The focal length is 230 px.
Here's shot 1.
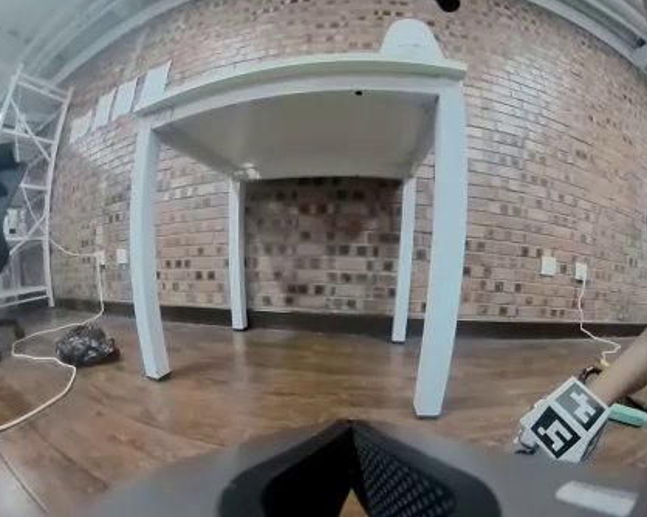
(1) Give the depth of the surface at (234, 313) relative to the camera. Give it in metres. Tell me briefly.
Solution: Roughly 1.022 meters.
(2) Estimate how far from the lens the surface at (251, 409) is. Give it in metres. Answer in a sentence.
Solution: That's 0.447 meters.
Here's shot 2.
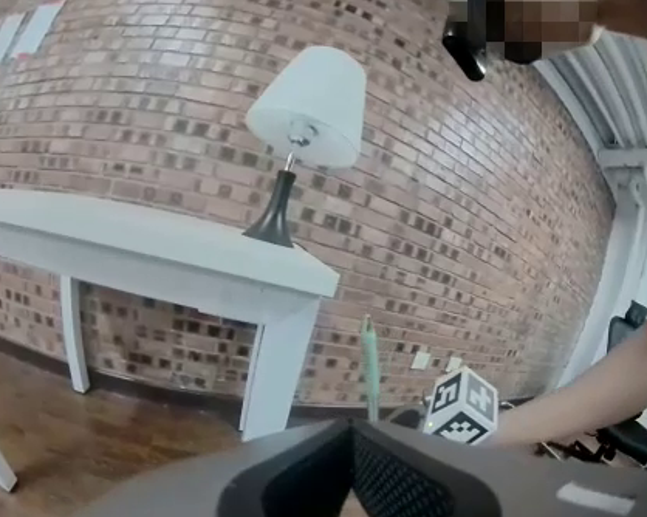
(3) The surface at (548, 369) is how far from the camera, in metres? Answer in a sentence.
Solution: That's 1.417 meters.
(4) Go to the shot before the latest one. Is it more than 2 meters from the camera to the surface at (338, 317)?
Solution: Nope
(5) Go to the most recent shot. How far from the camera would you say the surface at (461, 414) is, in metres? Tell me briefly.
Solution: About 0.189 meters from the camera.
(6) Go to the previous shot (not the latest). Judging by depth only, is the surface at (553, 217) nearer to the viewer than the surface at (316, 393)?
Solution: Nope
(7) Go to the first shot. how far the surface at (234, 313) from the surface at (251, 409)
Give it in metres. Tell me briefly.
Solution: 0.629 meters
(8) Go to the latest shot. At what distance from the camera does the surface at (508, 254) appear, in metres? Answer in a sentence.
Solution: It's roughly 1.066 meters from the lens.
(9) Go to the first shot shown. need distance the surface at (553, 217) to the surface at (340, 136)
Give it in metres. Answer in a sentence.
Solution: They're about 1.100 meters apart.
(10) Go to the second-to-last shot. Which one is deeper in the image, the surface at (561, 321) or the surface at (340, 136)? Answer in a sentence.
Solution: The surface at (561, 321) is farther.
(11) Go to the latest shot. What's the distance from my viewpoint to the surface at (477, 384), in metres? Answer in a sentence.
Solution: That's 0.220 meters.
